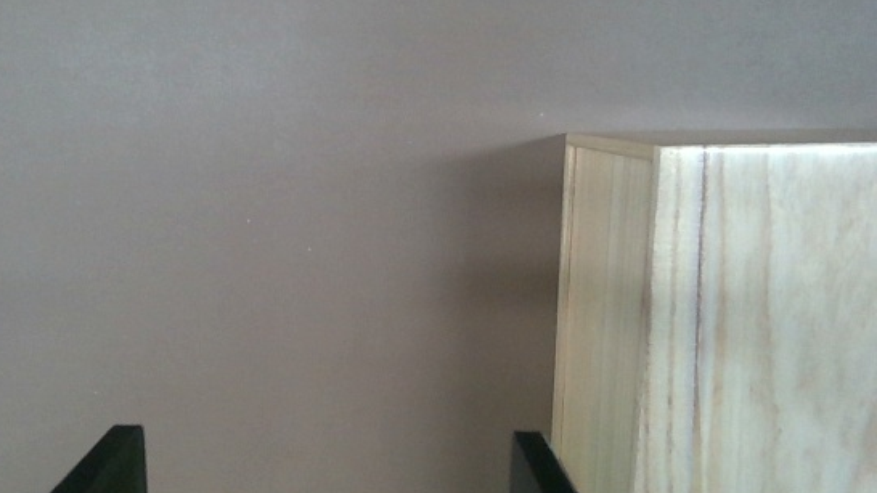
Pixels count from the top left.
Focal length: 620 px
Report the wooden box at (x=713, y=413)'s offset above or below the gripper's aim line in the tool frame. down by 8.2 cm
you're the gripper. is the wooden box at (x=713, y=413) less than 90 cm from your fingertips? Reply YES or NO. YES
